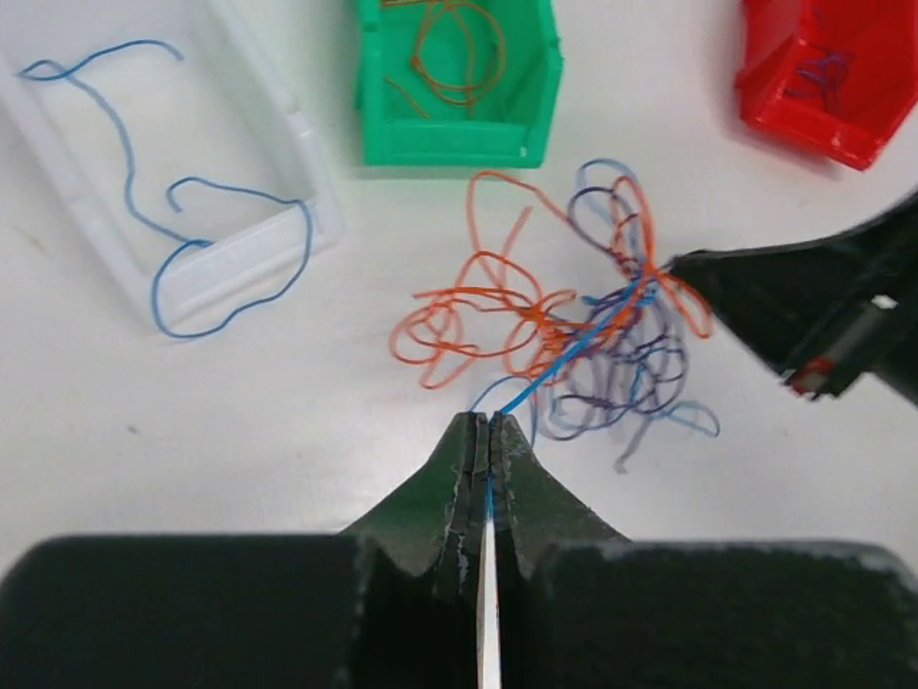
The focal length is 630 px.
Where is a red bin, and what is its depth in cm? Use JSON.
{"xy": [829, 82], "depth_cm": 55.3}
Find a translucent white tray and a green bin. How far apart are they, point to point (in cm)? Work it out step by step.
Translucent white tray: pixel (217, 125), depth ~ 38.5 cm
Green bin: pixel (423, 129), depth ~ 37.9 cm
Offset in the image plane ~ 13.0 cm
Depth offset = 38.5 - 37.9 = 0.6 cm
Total distance = sqrt(offset in the image plane**2 + depth offset**2) = sqrt(13.0**2 + 0.6**2) = 13.0 cm
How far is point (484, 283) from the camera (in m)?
0.418
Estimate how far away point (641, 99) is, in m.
0.491
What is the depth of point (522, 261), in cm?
43.0
